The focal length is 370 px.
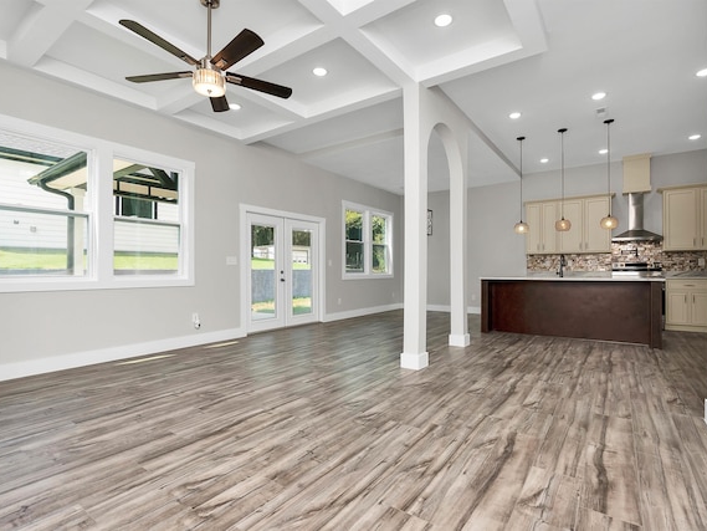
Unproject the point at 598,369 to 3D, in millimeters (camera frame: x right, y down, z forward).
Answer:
(2527, 1073, 3766)

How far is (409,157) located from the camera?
13.0 ft

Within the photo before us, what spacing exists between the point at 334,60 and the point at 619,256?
6592 millimetres

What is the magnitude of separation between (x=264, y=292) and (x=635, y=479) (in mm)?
5470

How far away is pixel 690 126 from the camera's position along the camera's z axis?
5329 millimetres

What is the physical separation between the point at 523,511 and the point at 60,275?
474 cm

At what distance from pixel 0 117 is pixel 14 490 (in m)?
3.57

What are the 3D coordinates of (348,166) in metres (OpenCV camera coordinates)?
(-0.08, -1.94, 7.26)

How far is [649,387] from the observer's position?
3199 mm

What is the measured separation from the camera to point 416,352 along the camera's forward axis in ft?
12.8

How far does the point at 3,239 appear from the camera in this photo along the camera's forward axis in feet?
12.3

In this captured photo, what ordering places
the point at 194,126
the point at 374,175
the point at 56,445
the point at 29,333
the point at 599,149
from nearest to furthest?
the point at 56,445, the point at 29,333, the point at 194,126, the point at 599,149, the point at 374,175

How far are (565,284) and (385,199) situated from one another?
501 cm

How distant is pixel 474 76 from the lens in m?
4.04

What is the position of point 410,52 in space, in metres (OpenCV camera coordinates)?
(0.57, -2.11, 3.67)

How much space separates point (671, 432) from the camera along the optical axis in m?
2.32

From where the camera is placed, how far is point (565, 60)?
3.68 meters

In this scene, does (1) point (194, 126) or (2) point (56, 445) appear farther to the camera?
(1) point (194, 126)

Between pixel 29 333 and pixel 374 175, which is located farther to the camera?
pixel 374 175

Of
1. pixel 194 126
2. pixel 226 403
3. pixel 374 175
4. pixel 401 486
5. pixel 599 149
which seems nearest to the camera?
pixel 401 486

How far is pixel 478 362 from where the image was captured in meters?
4.10

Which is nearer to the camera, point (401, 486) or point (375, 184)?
point (401, 486)

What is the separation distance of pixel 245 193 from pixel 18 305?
3116 millimetres
